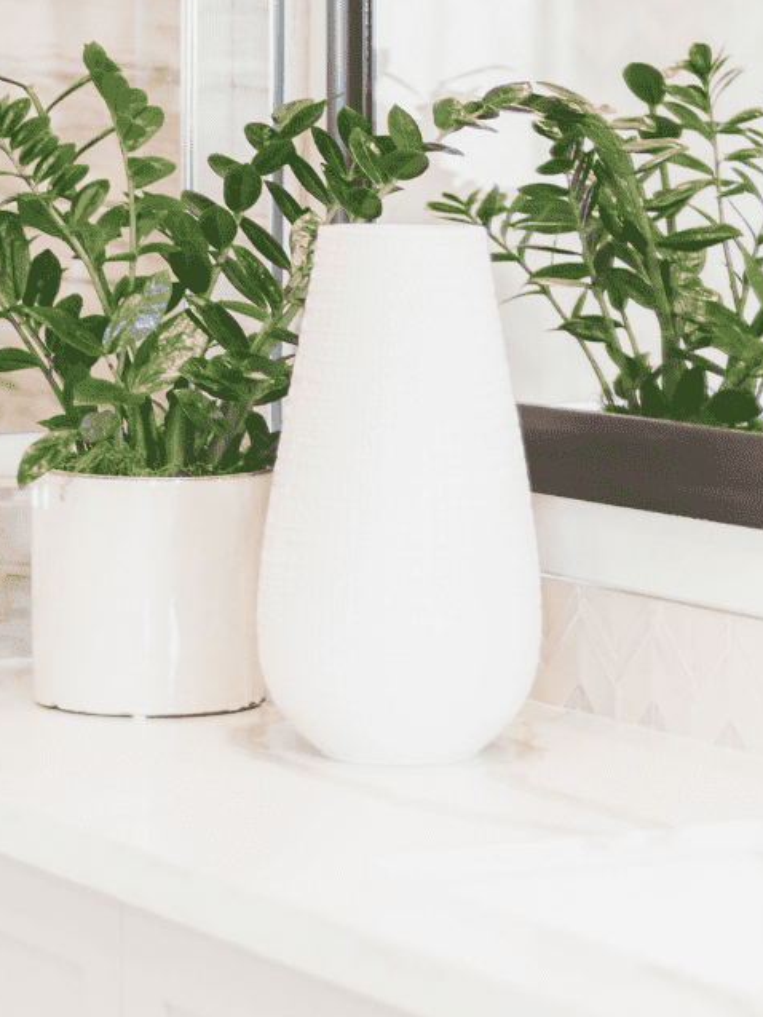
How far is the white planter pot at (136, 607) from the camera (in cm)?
184.8
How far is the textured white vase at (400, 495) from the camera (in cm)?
168.4
